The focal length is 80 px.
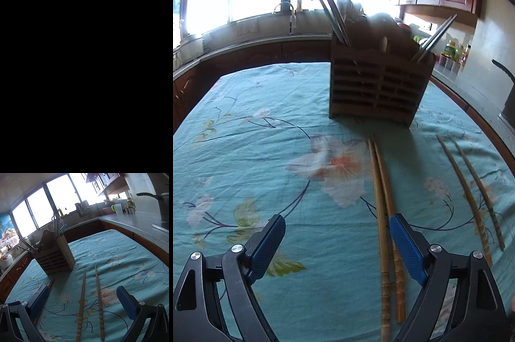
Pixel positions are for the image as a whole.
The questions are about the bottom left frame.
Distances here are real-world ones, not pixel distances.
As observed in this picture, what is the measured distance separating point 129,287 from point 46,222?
7.304 ft

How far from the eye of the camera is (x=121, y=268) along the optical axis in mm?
230

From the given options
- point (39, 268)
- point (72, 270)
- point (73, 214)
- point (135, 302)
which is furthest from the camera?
point (73, 214)

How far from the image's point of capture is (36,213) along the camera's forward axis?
5.505ft

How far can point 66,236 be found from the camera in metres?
1.311

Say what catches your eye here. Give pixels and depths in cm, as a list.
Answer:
- spoon [63, 227]: 28.3 cm

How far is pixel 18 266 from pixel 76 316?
4.458 feet

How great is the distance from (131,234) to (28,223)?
2433mm

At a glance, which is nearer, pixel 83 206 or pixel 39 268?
pixel 39 268

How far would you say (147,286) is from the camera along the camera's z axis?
5.63 inches

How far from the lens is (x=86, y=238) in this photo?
577mm

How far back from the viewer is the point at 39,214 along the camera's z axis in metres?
1.700

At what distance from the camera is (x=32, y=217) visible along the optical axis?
1.694 meters

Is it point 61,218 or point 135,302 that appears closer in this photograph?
point 135,302

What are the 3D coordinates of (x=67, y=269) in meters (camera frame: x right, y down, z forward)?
(-0.067, 0.048, 0.319)

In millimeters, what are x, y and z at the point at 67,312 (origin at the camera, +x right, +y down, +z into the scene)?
(-40, 136, 164)

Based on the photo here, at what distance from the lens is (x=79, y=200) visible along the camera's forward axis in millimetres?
1595

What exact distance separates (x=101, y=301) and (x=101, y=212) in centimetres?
168.4
